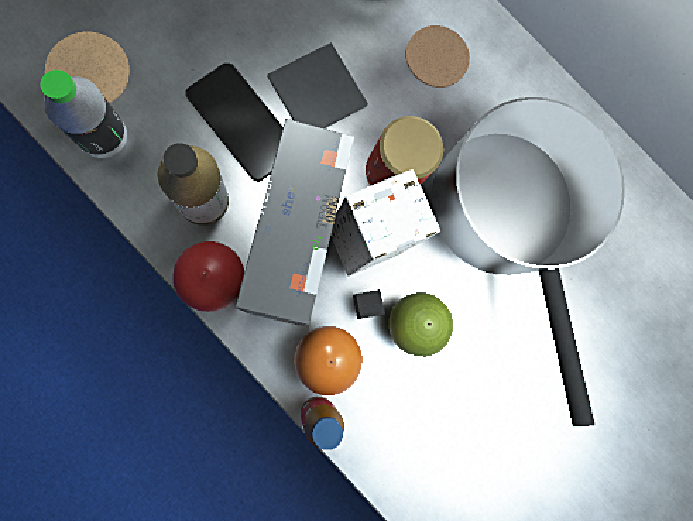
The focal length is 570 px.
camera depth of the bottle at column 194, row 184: 21.9 in
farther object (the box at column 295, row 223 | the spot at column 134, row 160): the spot at column 134, row 160
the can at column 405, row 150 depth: 24.9 in
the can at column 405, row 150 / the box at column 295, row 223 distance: 7.8 in
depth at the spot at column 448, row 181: 26.2 in
